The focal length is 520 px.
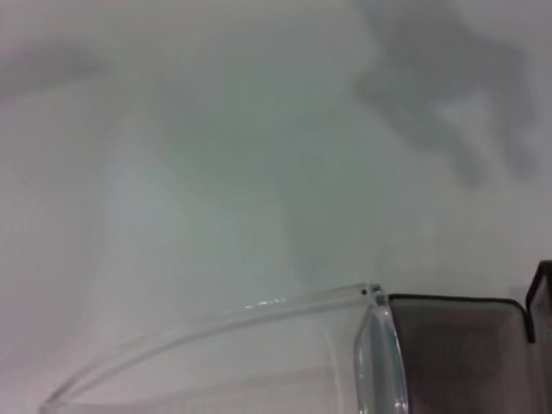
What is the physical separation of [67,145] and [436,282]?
0.207 metres

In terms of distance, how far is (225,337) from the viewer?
9.88 inches

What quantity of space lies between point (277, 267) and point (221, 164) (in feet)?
0.219

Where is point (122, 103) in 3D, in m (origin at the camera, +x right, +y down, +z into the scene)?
(-0.090, -0.059, 0.298)

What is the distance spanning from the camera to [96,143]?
0.940 ft

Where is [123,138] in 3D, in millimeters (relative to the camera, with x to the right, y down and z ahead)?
(-87, -39, 289)

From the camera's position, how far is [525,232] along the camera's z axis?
11.02 inches

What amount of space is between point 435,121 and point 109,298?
0.204 m

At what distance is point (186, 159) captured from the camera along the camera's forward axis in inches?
11.28

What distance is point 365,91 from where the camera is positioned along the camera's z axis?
31.2cm

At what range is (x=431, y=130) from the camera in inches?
11.94

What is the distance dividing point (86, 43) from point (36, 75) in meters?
0.035

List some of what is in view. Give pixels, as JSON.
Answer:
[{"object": "glasses", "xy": [380, 354]}]

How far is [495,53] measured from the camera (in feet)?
1.080

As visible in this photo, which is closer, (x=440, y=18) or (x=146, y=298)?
(x=146, y=298)

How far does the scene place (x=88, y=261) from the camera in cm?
26.1
